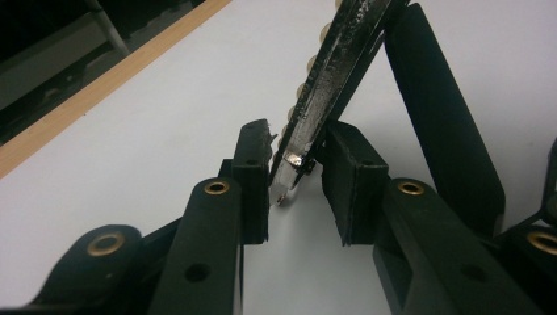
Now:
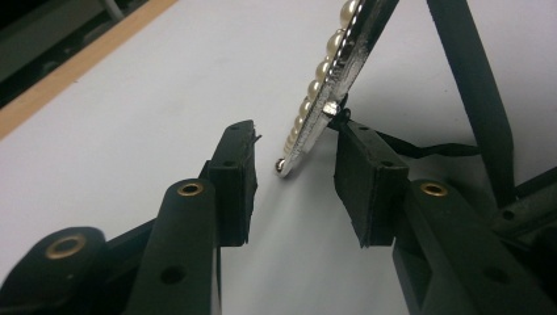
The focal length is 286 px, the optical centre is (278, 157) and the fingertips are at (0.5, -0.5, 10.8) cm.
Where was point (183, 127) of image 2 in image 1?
[189, 157]
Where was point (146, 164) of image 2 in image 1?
[155, 190]
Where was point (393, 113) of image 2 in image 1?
[383, 146]
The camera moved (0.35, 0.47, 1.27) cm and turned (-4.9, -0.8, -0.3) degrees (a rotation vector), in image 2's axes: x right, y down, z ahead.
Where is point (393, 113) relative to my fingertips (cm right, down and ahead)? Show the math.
Same point in image 1: (383, 146)
Lens distortion: small
With the camera's turn undone = (383, 146) rotated by (4.9, 0.8, 0.3) degrees = (388, 122)
Parallax in y = 122 − 113 = 9 px, too small to triangulate
Depth ≈ 19.1 cm
Right of the camera = (x − centre x) × depth / focal length = (393 − 278) × 19.1 / 286 = 7.7 cm
Down from the camera = (y − centre y) × depth / focal length = (113 − 157) × 19.1 / 286 = -2.9 cm
Offset = (right, down, depth) − fingertips = (7.7, -2.9, 19.1) − (0.5, -0.5, 10.8) = (7.2, -2.4, 8.3) cm
Between the fingers? no
